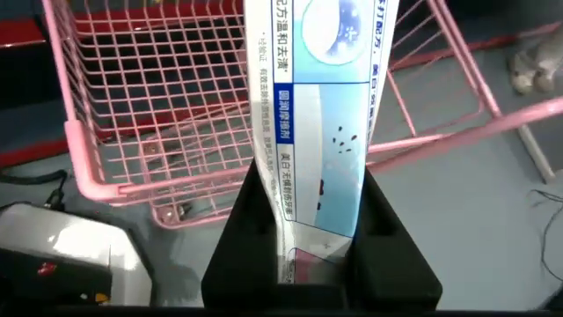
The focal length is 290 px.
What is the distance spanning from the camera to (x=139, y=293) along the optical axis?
2.224 ft

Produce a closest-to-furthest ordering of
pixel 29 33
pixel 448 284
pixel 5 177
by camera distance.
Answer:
pixel 29 33, pixel 5 177, pixel 448 284

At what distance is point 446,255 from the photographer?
1.156 m

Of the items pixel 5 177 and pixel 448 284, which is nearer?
pixel 5 177

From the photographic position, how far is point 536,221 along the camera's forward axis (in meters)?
1.304

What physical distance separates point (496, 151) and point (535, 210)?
316mm

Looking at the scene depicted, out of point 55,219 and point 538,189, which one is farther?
point 538,189

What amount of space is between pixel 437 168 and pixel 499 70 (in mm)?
765

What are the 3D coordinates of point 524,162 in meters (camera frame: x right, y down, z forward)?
(1.146, 0.026, 1.367)

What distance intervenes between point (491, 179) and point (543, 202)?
11.65 inches

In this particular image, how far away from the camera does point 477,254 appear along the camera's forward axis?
3.909 ft

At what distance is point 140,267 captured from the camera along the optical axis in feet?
2.244

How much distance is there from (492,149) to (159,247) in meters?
1.457

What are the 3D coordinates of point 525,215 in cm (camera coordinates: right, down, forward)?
(109.2, 26.3, 129.8)

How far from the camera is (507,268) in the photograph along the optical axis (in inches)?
47.72

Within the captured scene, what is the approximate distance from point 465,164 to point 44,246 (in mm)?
1499

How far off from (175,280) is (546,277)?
5.007 ft

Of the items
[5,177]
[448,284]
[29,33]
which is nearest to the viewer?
[29,33]

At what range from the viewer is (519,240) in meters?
1.259

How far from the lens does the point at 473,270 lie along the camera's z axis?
1.169 meters

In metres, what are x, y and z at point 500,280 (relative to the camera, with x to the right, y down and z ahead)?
(0.896, 0.512, 1.190)

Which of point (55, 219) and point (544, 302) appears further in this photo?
point (544, 302)

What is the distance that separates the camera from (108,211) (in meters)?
0.868
